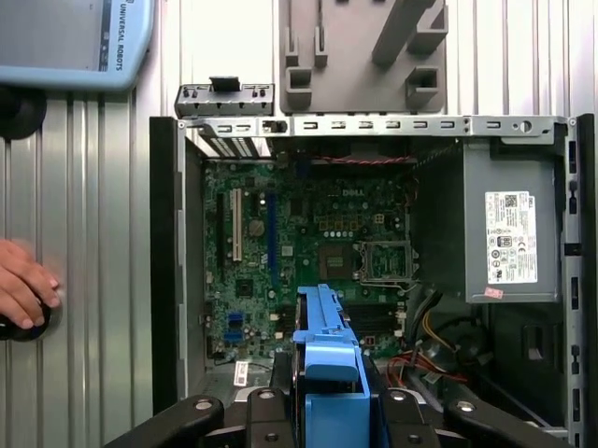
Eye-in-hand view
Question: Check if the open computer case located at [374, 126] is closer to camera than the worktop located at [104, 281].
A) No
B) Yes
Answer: B

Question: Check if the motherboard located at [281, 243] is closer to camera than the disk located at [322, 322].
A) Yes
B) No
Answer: B

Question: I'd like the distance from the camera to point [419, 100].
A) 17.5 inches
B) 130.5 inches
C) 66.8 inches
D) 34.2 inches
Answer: A

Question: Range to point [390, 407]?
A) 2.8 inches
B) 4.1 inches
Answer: B

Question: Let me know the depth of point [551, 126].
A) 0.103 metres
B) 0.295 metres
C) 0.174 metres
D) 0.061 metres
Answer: B

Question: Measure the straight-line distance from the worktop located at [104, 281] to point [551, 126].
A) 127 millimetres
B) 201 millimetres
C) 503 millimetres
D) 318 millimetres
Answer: C

